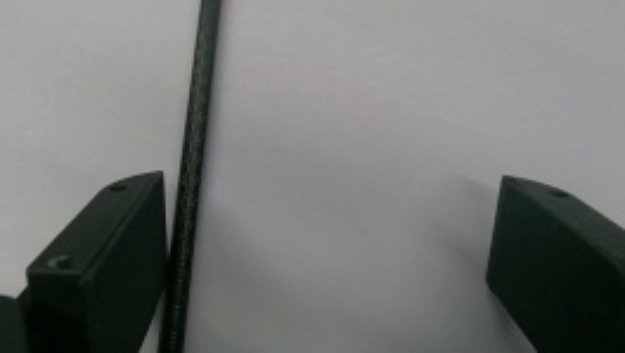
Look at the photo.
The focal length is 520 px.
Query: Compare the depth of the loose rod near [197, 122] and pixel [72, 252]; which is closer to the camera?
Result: pixel [72, 252]
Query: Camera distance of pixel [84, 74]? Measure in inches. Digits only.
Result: 4.9
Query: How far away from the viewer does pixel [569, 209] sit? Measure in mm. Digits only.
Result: 84
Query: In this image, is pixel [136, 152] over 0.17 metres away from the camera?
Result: Nope
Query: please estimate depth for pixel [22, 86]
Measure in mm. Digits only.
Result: 122
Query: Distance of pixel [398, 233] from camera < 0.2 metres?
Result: Yep
